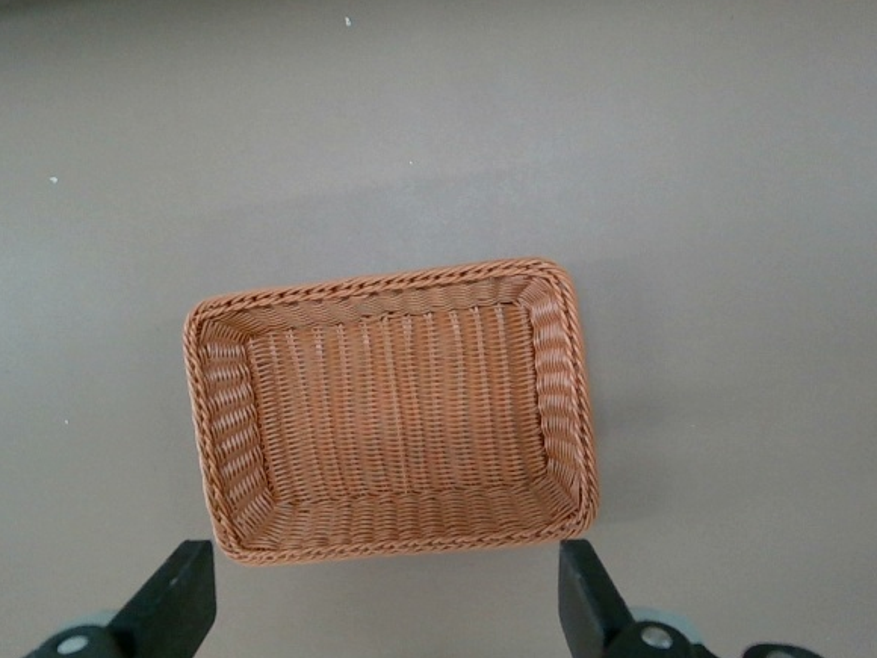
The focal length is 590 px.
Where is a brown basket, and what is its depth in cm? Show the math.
Location: (387, 415)
Edge pixels: (199, 440), (586, 392)
Size in the image = √((586 - 199)² + (440 - 392)²) = 390 px
Actual size ≈ 33.0 cm
Distance = focal length · actual size / size in the image = 590 · 33.0 / 390 = 49.9 cm
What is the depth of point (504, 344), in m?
0.540
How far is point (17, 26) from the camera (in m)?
0.556
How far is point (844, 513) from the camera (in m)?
0.540
